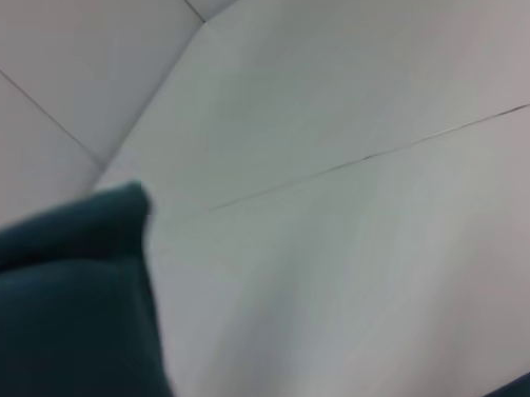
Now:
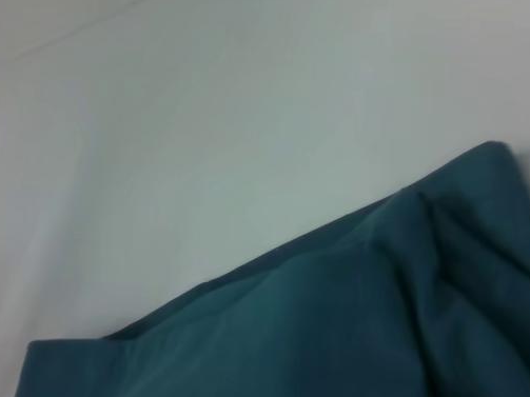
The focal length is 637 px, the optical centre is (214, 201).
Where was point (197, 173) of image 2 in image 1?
[276, 364]
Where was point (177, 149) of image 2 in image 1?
[258, 338]
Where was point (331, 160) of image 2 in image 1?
[411, 364]
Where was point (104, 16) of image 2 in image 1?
[196, 211]
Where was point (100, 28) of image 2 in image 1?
[191, 222]
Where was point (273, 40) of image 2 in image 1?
[354, 246]
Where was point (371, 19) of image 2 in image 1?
[448, 236]
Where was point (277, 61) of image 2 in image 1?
[358, 265]
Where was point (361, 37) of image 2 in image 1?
[439, 251]
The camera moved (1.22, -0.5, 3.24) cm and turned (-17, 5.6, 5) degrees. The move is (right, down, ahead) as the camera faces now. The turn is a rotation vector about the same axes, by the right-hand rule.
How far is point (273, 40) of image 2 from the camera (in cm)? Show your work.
Match in image 1: (354, 246)
Lens distortion: small
With the camera's turn undone = (354, 246) rotated by (17, -5.6, -5) degrees = (287, 45)
Shift in x = 287 - 273 = 14 px
Pixels from centre = 287 - 214 = 73 px
Depth = (focal length * move right - pixels from centre * move ahead) / shift = (637 * 1.22 - 73 * 3.24) / 14 = (777.14 - 236.52) / 14 = 540.62 / 14 = 38.6 cm
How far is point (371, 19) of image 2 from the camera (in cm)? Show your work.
Match in image 1: (448, 236)
Lens distortion: small
With the camera's turn undone = (448, 236) rotated by (17, -5.6, -5) degrees = (379, 28)
Shift in y = 28 - 19 = 9 px, too small to triangulate
Estimated depth ~ 34.0 cm
